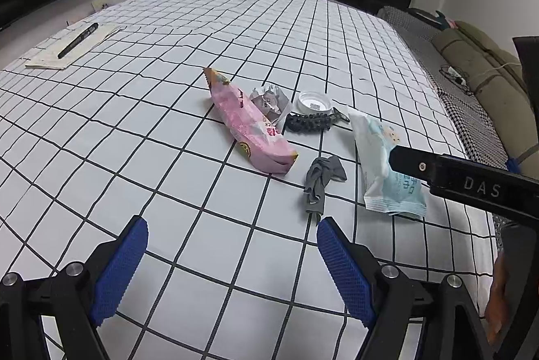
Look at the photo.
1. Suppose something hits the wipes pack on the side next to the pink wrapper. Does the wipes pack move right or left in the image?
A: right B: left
A
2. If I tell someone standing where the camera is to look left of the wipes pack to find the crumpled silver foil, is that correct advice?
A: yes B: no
A
